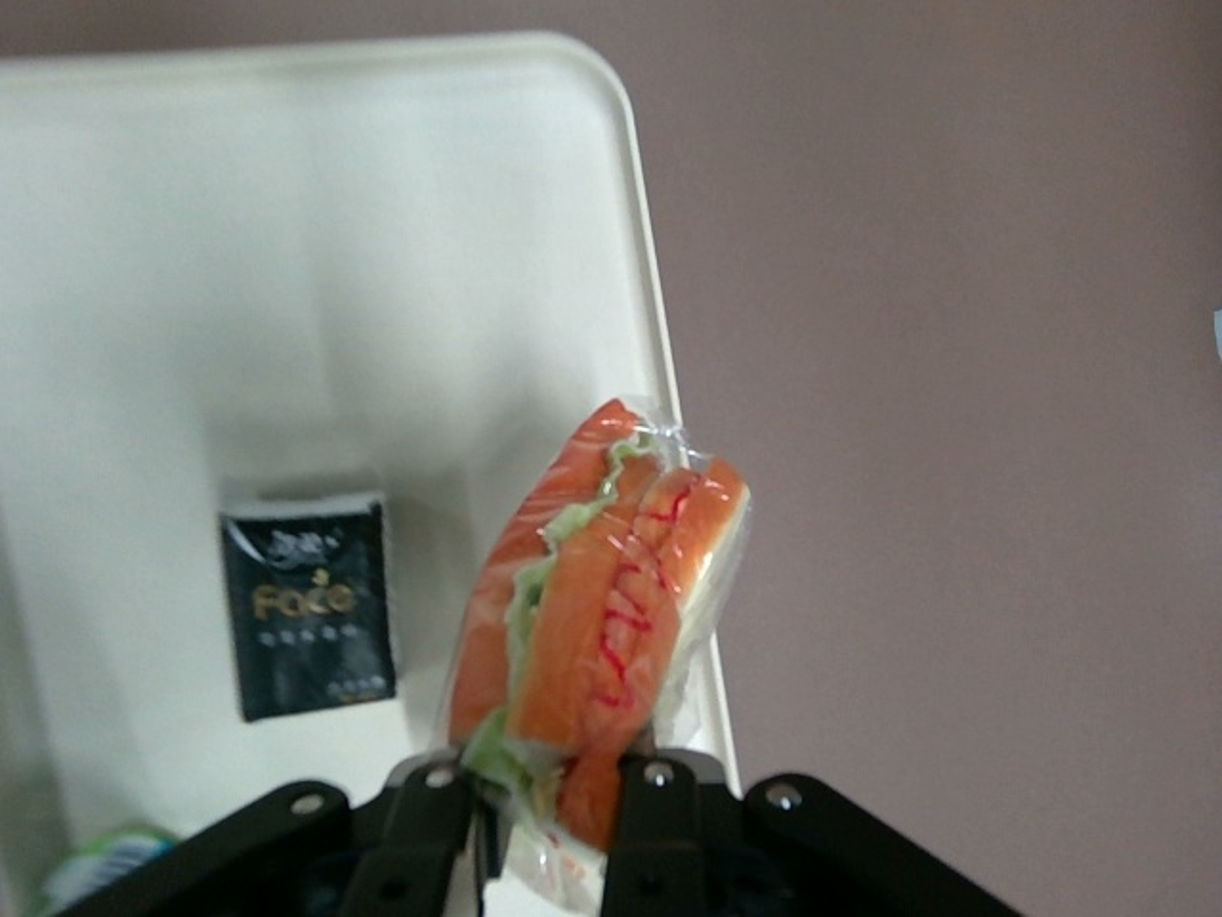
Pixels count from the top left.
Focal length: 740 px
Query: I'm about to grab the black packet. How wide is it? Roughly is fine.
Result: 2 inches
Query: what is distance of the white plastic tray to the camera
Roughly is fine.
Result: 11 inches
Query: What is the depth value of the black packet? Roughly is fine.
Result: 10 inches
